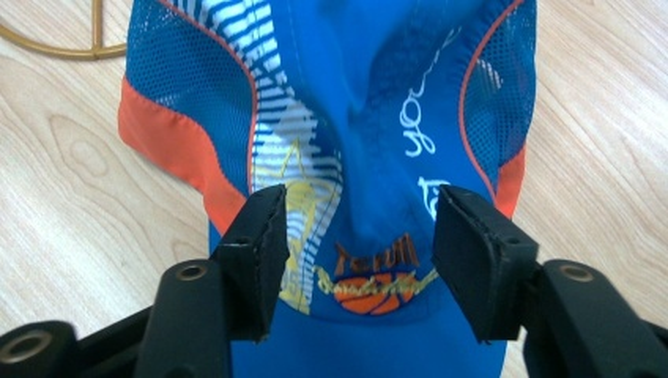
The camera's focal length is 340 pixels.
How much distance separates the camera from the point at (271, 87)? 11.6 cm
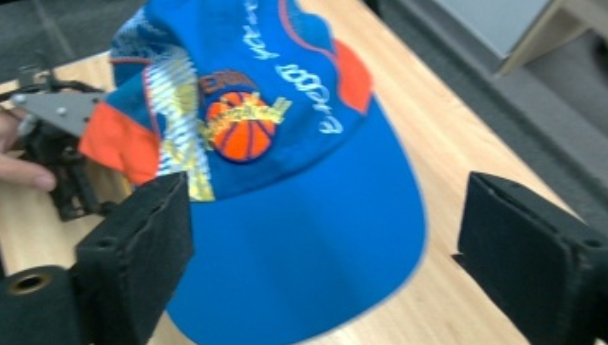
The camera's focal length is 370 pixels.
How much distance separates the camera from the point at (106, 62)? 50.5 cm
